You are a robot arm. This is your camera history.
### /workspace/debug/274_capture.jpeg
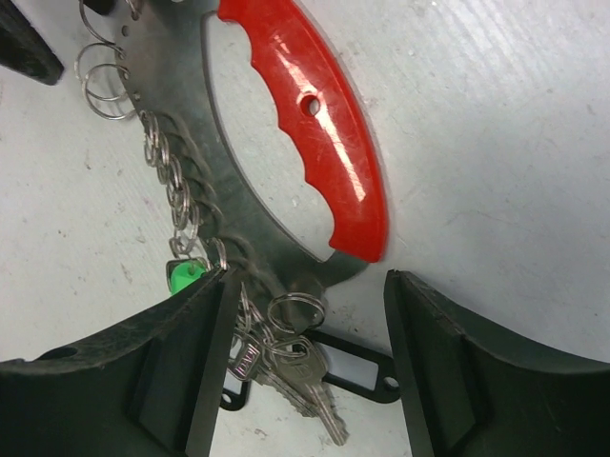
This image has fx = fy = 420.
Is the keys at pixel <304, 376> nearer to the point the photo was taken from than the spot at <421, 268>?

No

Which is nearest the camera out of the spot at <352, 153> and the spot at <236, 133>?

The spot at <352, 153>

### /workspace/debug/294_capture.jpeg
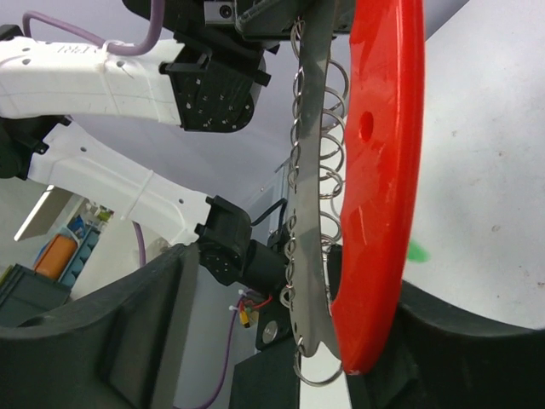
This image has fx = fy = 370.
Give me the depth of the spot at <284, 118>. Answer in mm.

691 millimeters

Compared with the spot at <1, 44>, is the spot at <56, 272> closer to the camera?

No

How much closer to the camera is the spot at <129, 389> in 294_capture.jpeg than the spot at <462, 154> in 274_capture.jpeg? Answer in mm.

56 millimeters

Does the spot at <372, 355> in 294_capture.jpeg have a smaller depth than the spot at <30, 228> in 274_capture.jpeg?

Yes

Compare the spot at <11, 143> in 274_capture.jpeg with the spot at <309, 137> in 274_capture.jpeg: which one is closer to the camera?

The spot at <309, 137> in 274_capture.jpeg

